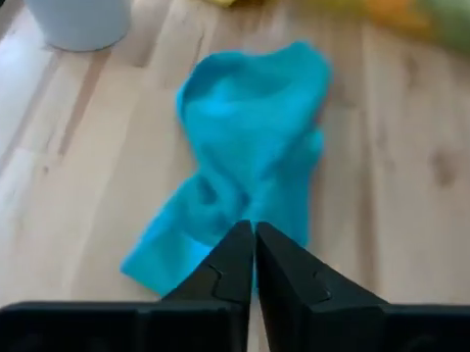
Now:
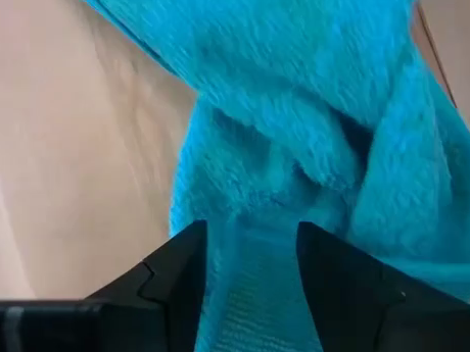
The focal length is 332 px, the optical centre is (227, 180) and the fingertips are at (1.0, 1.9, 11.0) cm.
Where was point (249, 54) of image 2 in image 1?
[220, 158]
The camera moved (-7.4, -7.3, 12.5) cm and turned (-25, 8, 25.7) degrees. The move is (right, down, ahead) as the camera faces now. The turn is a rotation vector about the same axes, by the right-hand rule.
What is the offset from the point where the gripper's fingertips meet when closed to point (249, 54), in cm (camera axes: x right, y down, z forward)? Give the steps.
In image 1: (220, 158)
Lens distortion: small
With the camera's turn undone = (220, 158) rotated by (25, -8, -25.7) degrees = (124, 19)
Parallax in x = 124 - 249 = -125 px
Pixels from centre = 124 - 227 = -103 px
Depth = (focal length × move right - pixels from centre × move ahead) / parallax = (332 × (-7.4) - (-103) × 12.5) / (-125) = (-2456.8 - (-1287.5)) / (-125) = -1169.3 / (-125) = 9.4 cm
Right of the camera = (x - centre x) × depth / focal length = (249 - 227) × 9.4 / 332 = 0.6 cm
Down from the camera = (y - centre y) × depth / focal length = (54 - 180) × 9.4 / 332 = -3.6 cm
From the fingertips = (right, down, depth) - fingertips = (0.6, -3.6, 9.4) - (1.0, 1.9, 11.0) = (-0.4, -5.5, -1.6) cm
Would the fingertips close on that exact spot? no
